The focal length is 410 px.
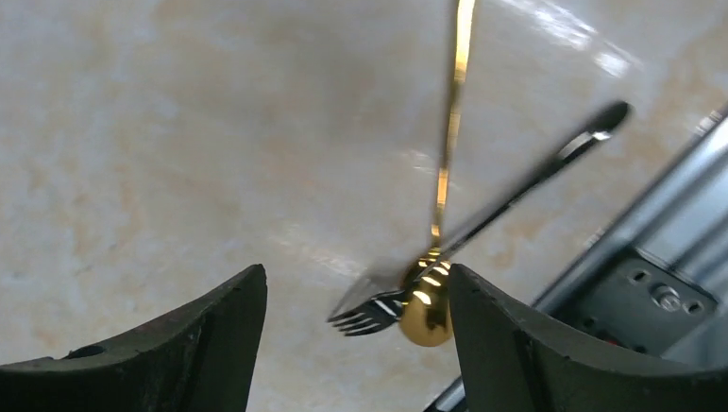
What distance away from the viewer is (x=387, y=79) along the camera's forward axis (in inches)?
7.97

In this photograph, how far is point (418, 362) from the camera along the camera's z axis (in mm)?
284

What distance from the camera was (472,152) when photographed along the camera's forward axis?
0.214m

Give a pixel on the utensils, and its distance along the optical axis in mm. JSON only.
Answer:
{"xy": [427, 315], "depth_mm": 243}

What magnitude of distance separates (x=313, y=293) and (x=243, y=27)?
0.160 m

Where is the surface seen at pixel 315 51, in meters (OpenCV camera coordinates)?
(-0.023, -0.075, 0.200)

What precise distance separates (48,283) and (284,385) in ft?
0.594

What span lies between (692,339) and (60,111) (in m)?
0.401

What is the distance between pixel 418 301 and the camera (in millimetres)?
242

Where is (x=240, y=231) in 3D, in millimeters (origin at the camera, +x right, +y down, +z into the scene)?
(-75, 15, 249)

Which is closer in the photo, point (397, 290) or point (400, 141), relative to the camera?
point (400, 141)

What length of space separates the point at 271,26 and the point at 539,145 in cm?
14.6

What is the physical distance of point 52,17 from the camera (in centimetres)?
20.4

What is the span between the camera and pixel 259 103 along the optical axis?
0.700 ft

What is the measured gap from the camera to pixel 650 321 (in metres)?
0.241

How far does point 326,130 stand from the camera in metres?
0.217

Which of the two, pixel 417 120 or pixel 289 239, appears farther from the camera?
pixel 289 239

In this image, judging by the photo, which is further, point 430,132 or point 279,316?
point 279,316
